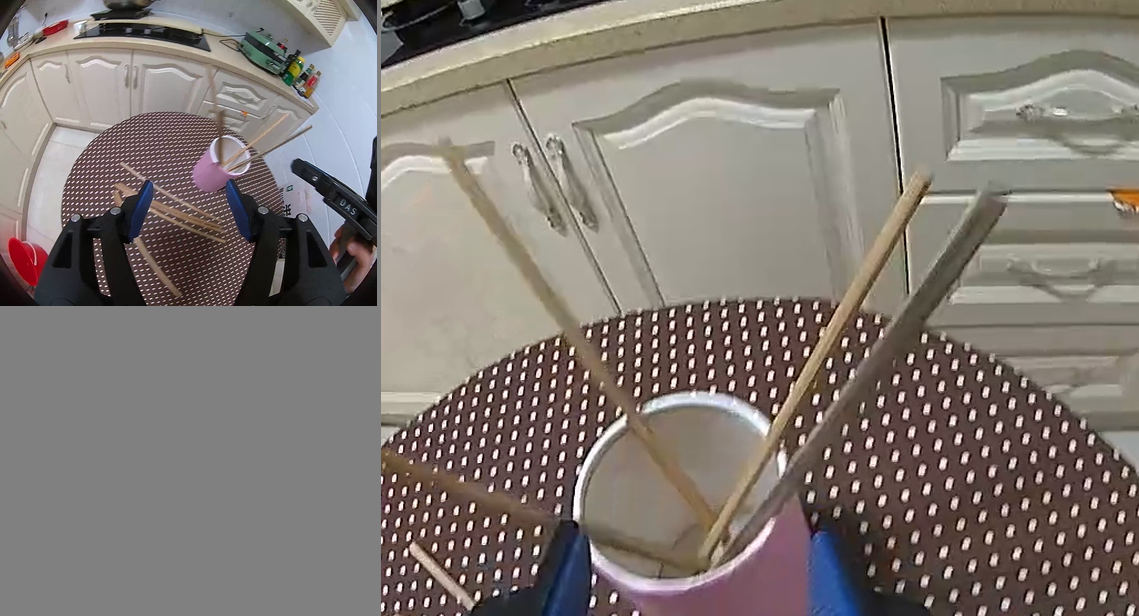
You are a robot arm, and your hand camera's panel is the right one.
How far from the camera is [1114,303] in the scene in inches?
32.25

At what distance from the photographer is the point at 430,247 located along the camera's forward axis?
2.900 ft

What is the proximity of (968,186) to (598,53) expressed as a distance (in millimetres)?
415

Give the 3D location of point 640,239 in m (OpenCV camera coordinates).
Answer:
(-0.149, -0.086, 0.841)

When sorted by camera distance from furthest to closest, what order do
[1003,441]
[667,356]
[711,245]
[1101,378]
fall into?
1. [1101,378]
2. [711,245]
3. [667,356]
4. [1003,441]

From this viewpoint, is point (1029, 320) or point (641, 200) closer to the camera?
point (641, 200)

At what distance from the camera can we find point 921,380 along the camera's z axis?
37.0 centimetres

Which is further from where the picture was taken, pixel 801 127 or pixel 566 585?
pixel 801 127

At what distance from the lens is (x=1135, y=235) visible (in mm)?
731

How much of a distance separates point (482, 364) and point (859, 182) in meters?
0.72

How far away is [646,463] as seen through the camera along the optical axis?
0.26m

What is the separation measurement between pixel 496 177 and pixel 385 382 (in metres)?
0.64

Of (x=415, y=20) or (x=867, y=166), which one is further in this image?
(x=415, y=20)

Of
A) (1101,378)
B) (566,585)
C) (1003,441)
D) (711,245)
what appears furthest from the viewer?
(1101,378)

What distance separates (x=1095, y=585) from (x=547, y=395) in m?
0.33

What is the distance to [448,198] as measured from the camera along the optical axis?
814 millimetres

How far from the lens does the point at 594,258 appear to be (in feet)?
2.86

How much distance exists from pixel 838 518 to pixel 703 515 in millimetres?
89

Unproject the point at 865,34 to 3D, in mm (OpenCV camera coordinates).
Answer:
(102, -260, 604)

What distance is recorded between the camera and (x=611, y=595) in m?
0.31

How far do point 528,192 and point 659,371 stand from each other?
461 mm

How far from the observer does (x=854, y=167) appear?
72.5 cm

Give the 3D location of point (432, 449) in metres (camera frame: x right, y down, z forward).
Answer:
(-0.214, 0.090, 0.402)
